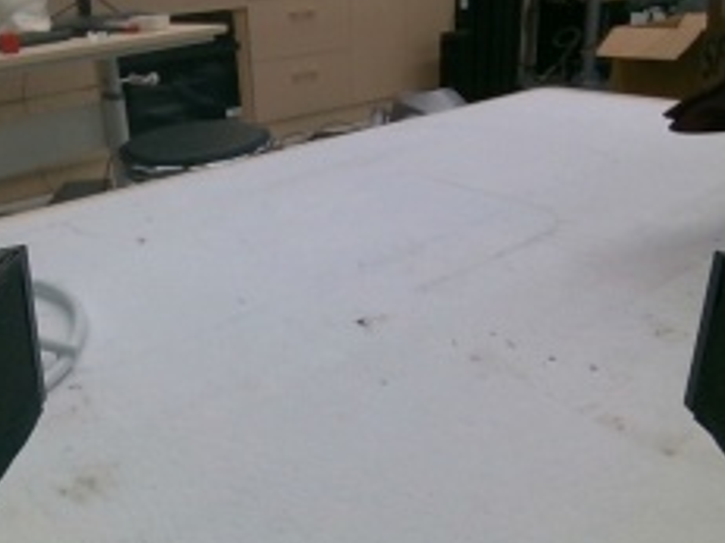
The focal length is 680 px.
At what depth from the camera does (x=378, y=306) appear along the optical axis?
298mm

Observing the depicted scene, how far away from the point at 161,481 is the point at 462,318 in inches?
5.51

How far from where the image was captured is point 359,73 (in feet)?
11.011

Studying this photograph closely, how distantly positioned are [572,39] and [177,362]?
152.39 inches

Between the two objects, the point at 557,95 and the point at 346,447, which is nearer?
the point at 346,447

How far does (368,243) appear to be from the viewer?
364 mm

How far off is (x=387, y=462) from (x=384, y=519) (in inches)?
0.89

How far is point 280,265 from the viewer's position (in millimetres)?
339

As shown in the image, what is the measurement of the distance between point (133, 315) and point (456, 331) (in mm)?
139

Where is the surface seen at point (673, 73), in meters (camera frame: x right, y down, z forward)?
(0.985, -0.634, 2.246)

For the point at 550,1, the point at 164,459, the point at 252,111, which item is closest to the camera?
the point at 164,459

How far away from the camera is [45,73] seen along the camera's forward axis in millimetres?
2255

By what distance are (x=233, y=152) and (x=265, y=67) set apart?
1.864 metres

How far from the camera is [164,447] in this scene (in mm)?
214

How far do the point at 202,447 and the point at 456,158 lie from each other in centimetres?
34.2

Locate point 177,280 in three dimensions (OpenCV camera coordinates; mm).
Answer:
(-90, 5, 325)

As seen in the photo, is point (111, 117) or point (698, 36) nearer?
point (111, 117)

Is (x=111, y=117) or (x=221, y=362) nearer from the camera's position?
(x=221, y=362)

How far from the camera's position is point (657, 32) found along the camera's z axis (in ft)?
7.438

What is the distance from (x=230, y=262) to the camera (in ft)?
1.132

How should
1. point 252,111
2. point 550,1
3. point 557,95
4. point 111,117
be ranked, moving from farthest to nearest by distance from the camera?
point 550,1
point 252,111
point 111,117
point 557,95

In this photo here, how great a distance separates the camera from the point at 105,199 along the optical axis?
439mm

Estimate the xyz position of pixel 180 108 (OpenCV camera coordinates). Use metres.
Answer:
(-0.792, -0.708, 2.867)
